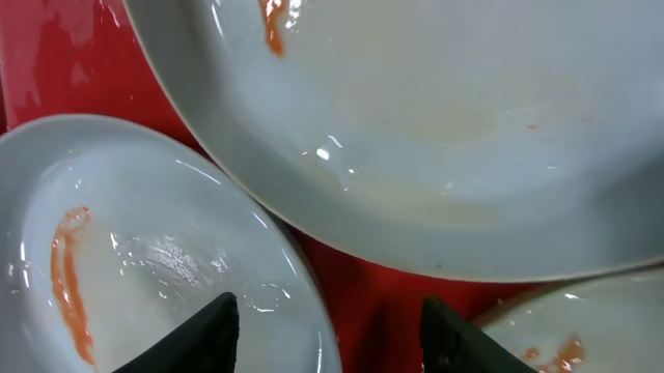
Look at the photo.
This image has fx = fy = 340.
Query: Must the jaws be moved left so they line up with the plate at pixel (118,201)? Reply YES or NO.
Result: YES
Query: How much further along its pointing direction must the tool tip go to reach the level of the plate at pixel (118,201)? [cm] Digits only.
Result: 5.3
